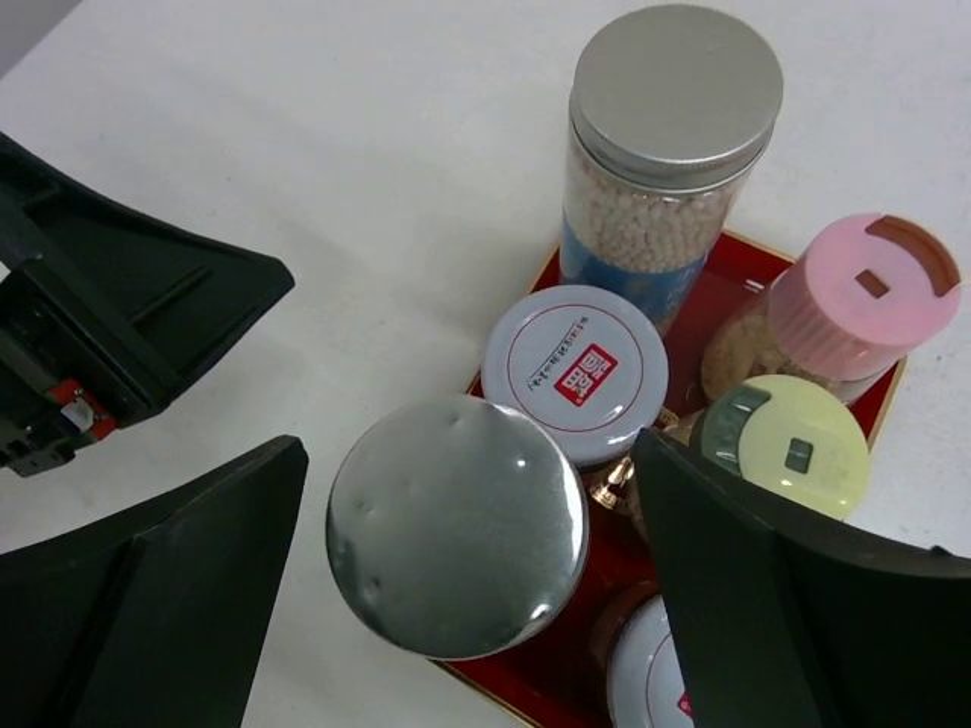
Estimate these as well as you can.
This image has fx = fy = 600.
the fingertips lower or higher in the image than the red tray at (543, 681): Higher
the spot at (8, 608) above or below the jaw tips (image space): Below
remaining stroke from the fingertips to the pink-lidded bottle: 5.5 cm
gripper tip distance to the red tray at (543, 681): 15.5 cm
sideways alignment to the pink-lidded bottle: Right: 12.5 cm
